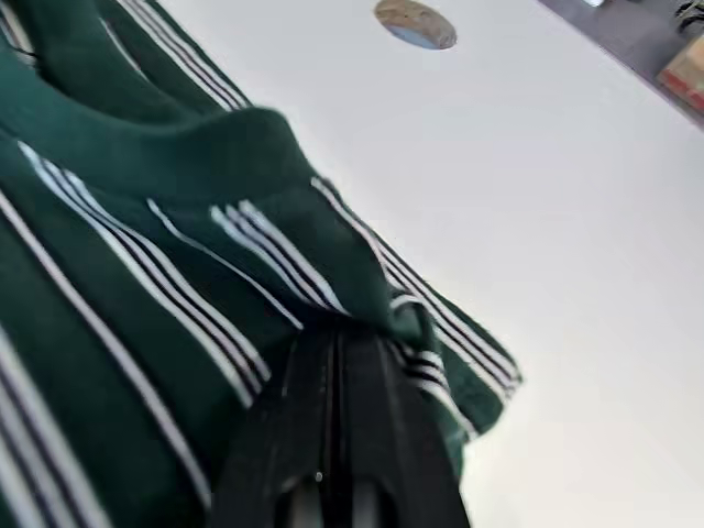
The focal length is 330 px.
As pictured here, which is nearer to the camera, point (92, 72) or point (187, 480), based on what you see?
point (187, 480)

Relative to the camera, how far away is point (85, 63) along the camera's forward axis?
0.327 feet

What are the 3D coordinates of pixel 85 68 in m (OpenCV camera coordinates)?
(-0.080, -0.066, 0.099)

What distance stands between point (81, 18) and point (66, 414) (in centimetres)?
12.2

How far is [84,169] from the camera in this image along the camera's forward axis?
10.0cm

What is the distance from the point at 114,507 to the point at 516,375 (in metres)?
0.119

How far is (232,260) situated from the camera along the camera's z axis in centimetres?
9.5

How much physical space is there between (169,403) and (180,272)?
1.24 inches

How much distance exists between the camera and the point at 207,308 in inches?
3.16

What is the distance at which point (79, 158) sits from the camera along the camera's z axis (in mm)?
100

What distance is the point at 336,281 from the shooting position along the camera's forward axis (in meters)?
0.084

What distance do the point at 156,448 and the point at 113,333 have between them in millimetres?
27

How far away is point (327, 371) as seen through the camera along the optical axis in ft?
0.211

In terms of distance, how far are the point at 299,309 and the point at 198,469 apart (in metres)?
0.040

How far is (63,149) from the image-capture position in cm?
9.7

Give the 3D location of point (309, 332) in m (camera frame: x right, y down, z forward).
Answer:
(-0.010, 0.011, 0.078)

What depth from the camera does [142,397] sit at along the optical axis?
7.0 cm

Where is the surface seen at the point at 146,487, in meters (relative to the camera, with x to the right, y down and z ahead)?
(-0.039, 0.039, 0.064)

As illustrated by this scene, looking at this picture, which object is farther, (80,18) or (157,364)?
(80,18)

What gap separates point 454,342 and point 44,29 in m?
0.158

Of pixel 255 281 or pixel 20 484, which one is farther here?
pixel 255 281
